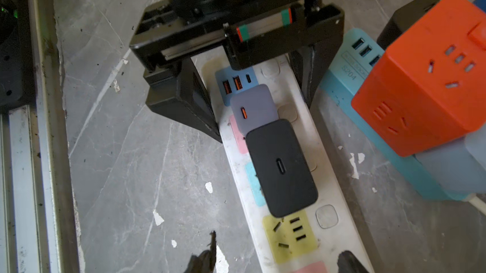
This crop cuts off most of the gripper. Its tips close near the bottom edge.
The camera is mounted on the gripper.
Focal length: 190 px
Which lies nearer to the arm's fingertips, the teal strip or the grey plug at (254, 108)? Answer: The grey plug is nearer.
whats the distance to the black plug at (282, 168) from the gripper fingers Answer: That's about 4.4 cm.
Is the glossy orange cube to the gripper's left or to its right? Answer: That's right.
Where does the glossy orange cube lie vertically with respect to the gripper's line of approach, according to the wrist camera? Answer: Offset is 7.6 cm up.
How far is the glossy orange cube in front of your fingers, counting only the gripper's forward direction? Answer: 4.3 cm.
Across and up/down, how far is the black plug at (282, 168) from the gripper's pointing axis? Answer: The gripper should go 0.5 cm right and 3.3 cm up.
